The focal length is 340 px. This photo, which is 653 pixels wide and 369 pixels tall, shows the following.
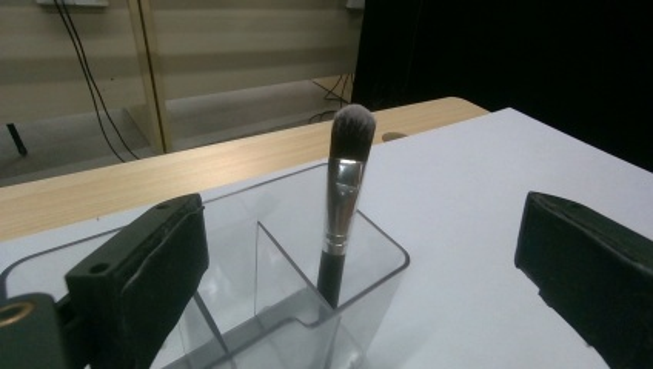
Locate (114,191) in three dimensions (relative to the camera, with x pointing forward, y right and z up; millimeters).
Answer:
(301, -192, -6)

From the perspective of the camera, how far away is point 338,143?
0.153 metres

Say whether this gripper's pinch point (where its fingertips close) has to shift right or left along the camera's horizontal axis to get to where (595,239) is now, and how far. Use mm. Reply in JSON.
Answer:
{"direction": "right", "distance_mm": 46}

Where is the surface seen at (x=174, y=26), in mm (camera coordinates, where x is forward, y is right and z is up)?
(1181, -542, 562)

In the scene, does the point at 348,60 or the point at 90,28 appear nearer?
the point at 90,28

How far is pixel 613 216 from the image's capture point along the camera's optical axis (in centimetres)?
35.0

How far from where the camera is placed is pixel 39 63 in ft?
3.226

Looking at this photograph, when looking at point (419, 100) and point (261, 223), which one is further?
point (419, 100)

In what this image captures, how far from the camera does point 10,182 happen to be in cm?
119.5

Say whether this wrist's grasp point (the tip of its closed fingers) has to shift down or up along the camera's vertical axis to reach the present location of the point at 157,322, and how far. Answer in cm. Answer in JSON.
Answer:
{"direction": "down", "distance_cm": 2.1}

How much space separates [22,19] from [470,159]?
1208mm

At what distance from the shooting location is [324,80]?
223.4 cm

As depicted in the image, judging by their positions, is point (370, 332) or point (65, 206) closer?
point (370, 332)

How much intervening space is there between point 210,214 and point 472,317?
0.619 ft

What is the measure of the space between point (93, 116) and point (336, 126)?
1.847m

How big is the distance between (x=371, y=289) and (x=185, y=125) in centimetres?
169.9

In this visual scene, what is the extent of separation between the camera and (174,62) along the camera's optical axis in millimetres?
1247

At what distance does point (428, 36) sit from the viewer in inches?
50.70

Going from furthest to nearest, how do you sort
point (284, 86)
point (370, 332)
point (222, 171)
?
point (284, 86)
point (222, 171)
point (370, 332)

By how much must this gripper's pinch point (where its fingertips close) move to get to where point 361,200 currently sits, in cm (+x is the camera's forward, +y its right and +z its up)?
(19.6, 2.2, -0.7)

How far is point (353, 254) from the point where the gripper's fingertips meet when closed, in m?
0.057

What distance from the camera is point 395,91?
4.861 ft

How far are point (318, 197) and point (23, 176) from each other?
1538mm

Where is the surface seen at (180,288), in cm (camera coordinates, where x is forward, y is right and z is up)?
(7.8, -3.4, -2.4)

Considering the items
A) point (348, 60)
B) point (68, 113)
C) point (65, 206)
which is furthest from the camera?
point (348, 60)

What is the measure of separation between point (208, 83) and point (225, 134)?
30.8 cm

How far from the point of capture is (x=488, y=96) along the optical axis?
1.121m
